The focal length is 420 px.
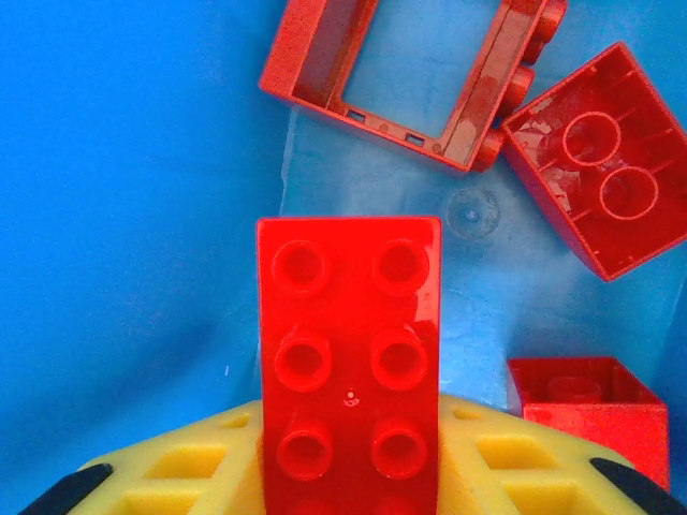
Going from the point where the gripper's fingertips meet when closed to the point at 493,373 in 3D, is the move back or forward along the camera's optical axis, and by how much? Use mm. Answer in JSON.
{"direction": "forward", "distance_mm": 41}

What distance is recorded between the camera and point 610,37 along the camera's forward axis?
115mm

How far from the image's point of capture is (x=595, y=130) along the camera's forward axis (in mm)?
102

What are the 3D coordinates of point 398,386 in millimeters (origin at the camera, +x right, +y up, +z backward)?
(8, -20, -65)

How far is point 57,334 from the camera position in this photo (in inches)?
2.66

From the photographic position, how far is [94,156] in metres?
0.068

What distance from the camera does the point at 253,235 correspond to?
5.09 inches

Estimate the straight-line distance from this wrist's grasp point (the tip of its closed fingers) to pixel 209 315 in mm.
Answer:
48

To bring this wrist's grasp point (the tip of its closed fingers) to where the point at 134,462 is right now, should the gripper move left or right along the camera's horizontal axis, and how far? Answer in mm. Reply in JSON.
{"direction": "left", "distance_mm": 34}

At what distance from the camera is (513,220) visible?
0.126 meters

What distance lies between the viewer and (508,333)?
0.131 metres

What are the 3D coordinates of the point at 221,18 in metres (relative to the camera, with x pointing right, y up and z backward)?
(-0.027, 0.053, -0.092)

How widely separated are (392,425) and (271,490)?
0.080 feet

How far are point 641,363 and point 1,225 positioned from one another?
0.506 feet

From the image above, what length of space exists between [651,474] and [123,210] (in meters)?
0.129

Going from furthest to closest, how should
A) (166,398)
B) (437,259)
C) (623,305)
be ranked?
(623,305) > (166,398) > (437,259)

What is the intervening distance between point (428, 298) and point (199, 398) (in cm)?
8.1

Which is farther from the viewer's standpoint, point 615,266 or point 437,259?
point 615,266

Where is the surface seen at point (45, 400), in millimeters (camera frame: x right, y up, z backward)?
(-49, -23, -68)

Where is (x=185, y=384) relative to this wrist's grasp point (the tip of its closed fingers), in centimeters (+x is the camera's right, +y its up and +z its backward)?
(-4.3, 0.2, -1.5)

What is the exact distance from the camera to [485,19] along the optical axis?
4.76 inches

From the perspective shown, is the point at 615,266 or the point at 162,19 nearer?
the point at 162,19

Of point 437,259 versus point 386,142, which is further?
point 386,142

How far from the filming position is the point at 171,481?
60 millimetres

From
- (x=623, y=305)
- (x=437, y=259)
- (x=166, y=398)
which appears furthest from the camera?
(x=623, y=305)

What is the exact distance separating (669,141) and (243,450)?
0.113 m

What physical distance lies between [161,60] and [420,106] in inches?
3.04
